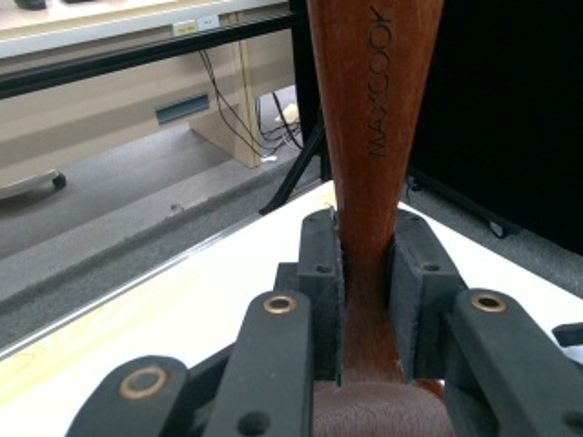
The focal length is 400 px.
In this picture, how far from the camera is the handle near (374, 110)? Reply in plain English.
The handle near (374, 110) lies at roughly 6.9 centimeters from the camera.

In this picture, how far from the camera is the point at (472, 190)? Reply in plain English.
The point at (472, 190) lies at roughly 133.9 centimeters from the camera.

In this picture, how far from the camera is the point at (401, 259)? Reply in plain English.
The point at (401, 259) lies at roughly 8.5 centimeters from the camera.

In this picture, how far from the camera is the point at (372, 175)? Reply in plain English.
The point at (372, 175) lies at roughly 7.7 centimeters from the camera.

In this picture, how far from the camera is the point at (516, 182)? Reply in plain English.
The point at (516, 182) lies at roughly 119.0 centimeters from the camera.

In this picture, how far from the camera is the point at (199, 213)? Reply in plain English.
The point at (199, 213) lies at roughly 158.4 centimeters from the camera.

